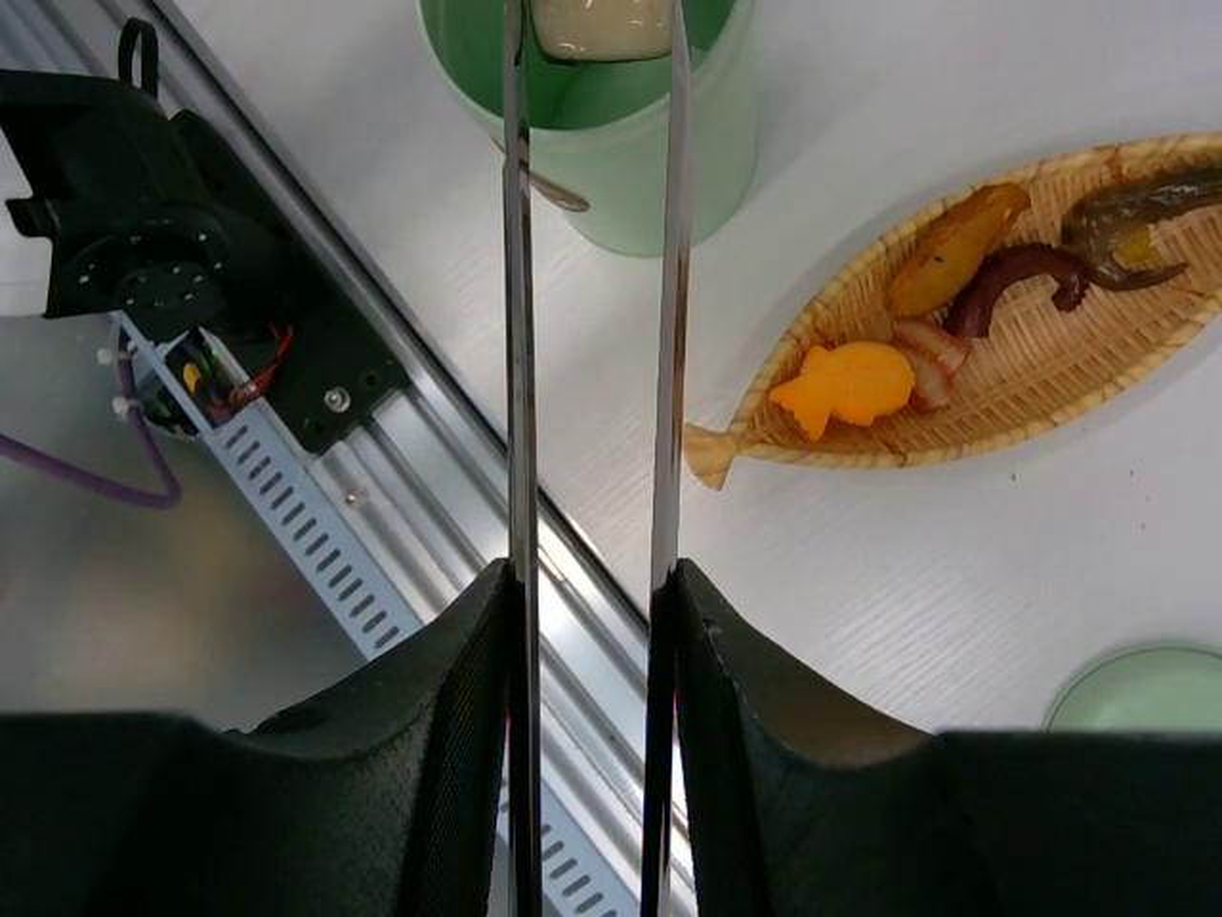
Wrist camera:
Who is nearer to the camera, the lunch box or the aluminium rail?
the lunch box

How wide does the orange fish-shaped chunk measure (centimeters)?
around 5.3 cm

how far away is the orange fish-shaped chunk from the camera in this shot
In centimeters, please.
around 32.0 cm

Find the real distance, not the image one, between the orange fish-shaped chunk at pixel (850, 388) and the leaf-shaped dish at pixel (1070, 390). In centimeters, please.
around 9.3 cm

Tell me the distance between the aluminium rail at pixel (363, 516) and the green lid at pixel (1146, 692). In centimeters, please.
around 38.2 cm

